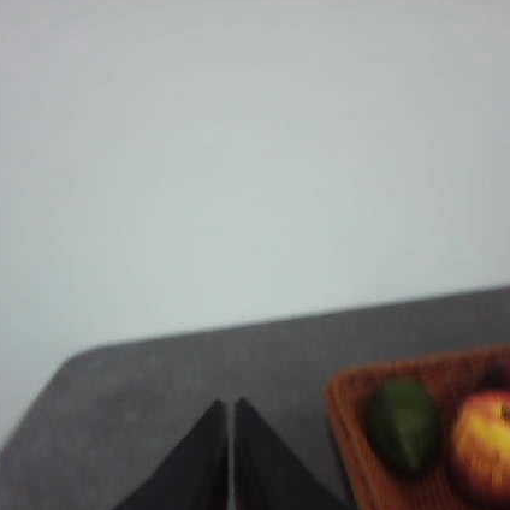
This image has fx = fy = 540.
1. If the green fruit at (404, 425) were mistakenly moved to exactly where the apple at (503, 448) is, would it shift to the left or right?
right
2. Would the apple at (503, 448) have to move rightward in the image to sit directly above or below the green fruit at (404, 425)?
no
